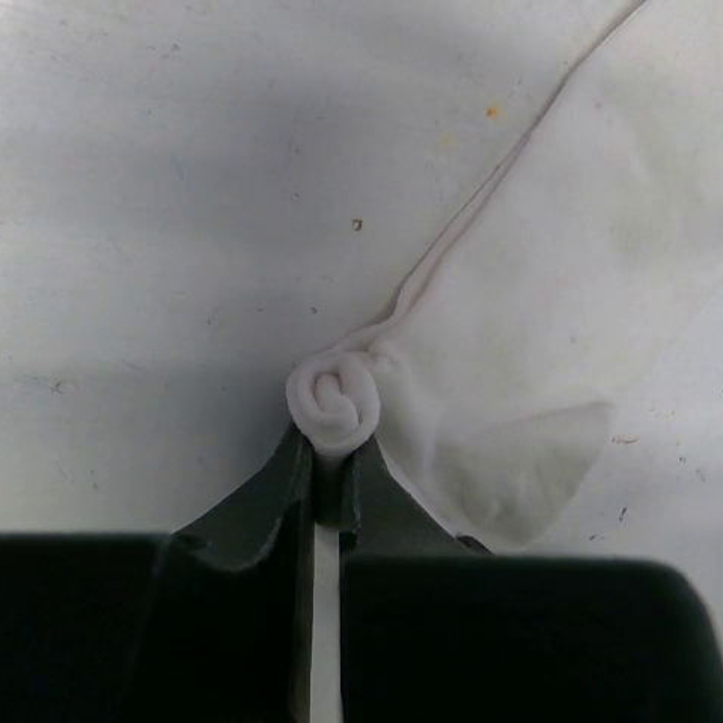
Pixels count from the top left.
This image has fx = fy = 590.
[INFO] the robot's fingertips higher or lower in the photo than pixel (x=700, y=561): Higher
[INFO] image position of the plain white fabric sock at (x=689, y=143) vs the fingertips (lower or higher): Higher
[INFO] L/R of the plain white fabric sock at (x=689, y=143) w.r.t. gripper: Right
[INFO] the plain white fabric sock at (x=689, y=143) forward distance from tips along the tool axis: 0.080 m
